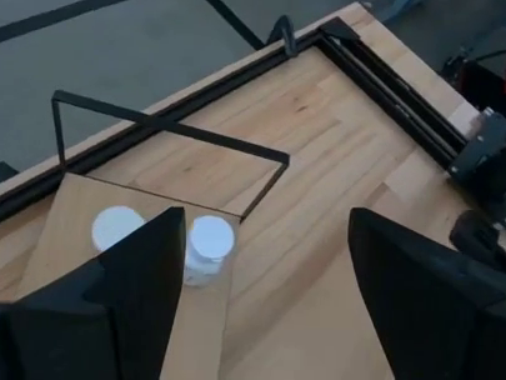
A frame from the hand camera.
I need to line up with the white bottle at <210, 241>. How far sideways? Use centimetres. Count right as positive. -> -3
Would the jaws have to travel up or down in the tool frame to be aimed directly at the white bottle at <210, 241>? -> down
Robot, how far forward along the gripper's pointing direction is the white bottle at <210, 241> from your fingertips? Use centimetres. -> 21
